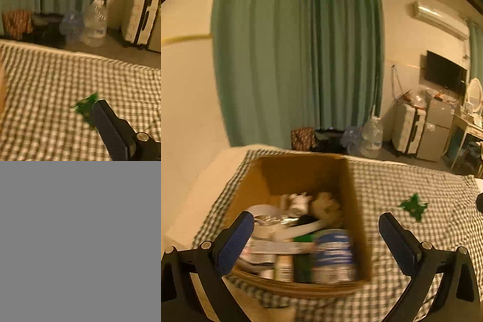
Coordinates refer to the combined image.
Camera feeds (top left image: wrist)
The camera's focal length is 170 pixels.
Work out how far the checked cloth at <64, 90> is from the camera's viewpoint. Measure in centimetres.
The checked cloth at <64, 90> sits about 44.7 cm away.
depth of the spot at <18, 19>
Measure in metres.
Estimated at 1.450 m.
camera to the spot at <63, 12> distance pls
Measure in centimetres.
That's 194.4 cm.
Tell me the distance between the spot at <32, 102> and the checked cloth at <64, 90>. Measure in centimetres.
About 8.9 cm apart.
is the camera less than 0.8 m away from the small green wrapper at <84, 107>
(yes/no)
Yes
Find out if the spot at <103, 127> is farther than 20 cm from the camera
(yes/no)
No
